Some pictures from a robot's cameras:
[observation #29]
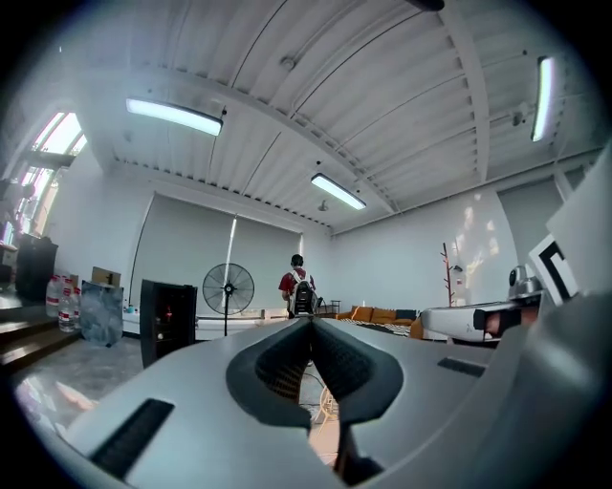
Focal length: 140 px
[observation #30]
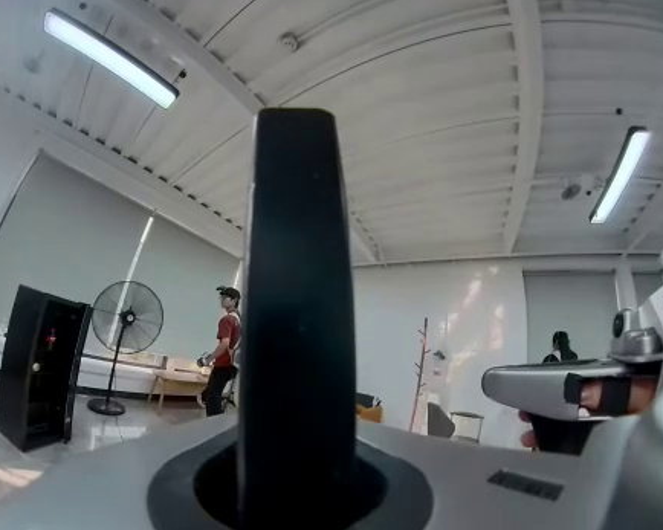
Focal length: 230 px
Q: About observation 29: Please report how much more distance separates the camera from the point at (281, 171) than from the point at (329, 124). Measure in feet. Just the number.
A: 2.6
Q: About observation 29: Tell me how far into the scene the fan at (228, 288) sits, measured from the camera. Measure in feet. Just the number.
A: 6.6
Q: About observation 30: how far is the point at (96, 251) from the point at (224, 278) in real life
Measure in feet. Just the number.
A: 6.7
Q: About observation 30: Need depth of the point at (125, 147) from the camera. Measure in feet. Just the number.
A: 6.4
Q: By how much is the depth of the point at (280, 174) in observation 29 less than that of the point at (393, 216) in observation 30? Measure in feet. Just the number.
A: 2.4
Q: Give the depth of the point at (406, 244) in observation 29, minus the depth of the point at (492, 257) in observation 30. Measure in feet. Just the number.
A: -1.6
